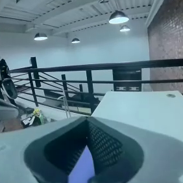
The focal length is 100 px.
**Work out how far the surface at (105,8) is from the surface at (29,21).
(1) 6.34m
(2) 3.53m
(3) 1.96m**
(2) 3.53m

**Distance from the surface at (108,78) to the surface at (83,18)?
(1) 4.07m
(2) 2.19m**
(1) 4.07m

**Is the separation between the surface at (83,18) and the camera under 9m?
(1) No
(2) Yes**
(2) Yes

